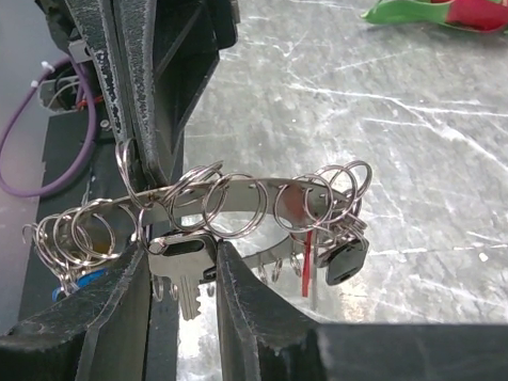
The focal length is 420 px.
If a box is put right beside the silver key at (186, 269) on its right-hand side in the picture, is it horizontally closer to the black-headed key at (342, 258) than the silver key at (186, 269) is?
Yes
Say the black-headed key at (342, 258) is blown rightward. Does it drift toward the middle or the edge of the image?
The edge
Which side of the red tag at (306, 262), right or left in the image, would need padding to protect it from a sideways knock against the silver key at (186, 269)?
Left
